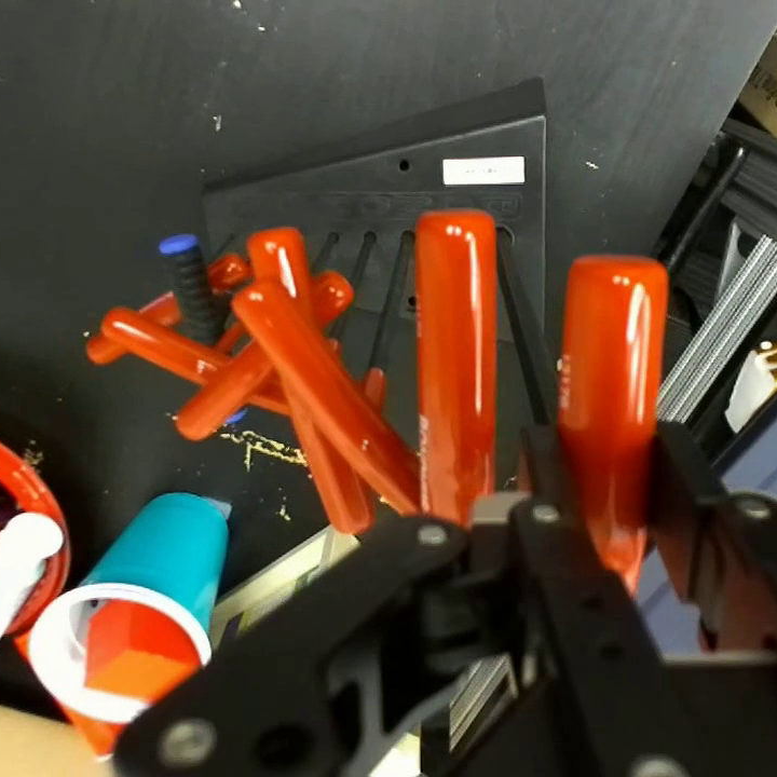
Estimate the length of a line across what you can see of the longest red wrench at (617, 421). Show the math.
Real span ≈ 2.0 cm
Opposite edges: (558, 416), (655, 425)
Span in pixels = √((655 − 558)² + (425 − 416)²) = 97 px
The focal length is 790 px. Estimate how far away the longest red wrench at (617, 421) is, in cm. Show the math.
Distance from the camera = focal length × real span ÷ span in pixels = 790 × 2.0 ÷ 97 = 16.3 cm
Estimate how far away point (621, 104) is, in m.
0.44
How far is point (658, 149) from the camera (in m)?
0.45
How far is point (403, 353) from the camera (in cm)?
49.0
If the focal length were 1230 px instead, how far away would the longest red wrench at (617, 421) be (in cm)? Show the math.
Distance from the camera = focal length × real span ÷ span in pixels = 1230 × 2.0 ÷ 97 = 25.4 cm
